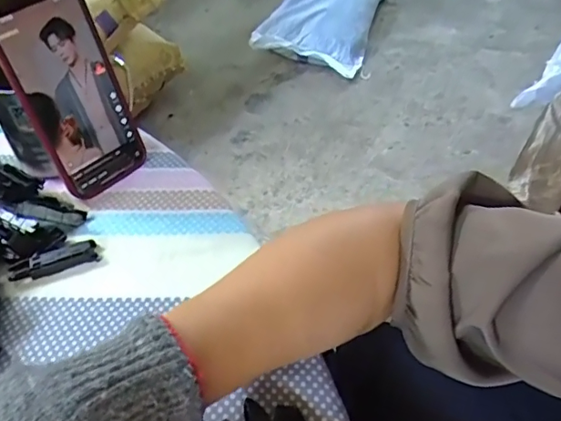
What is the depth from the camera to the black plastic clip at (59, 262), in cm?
37.2
